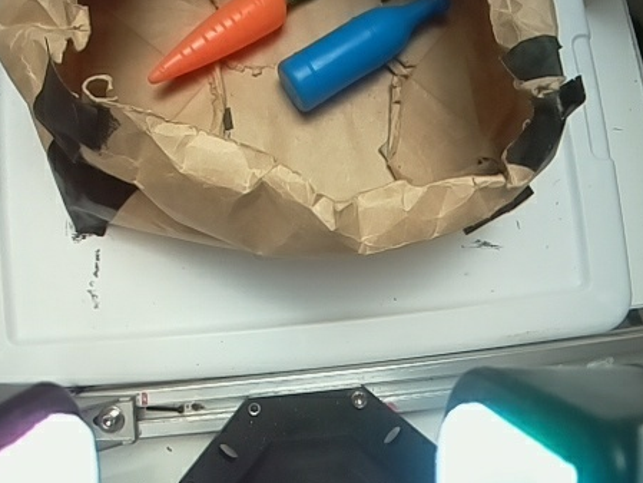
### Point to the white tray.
column 288, row 310

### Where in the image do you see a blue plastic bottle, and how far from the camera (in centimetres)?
column 360, row 50, 28.5cm

